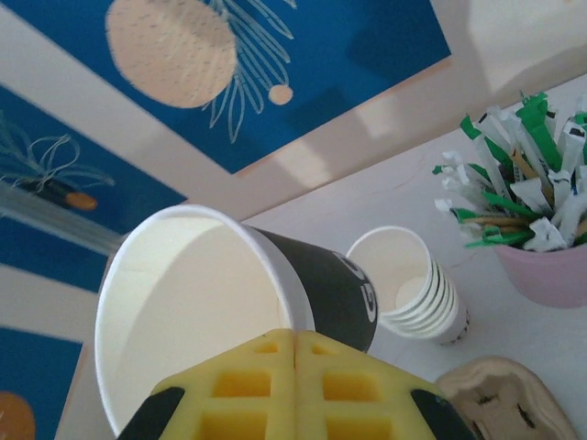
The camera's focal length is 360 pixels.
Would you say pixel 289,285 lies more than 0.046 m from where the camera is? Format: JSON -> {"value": true}
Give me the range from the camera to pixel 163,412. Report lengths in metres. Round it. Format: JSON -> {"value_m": 0.06}
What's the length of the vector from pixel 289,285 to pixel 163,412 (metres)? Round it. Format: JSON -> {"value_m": 0.05}
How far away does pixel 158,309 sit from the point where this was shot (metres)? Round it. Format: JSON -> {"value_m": 0.15}
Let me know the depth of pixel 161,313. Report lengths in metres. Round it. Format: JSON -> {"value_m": 0.15}
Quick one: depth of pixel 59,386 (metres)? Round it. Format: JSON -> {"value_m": 0.69}
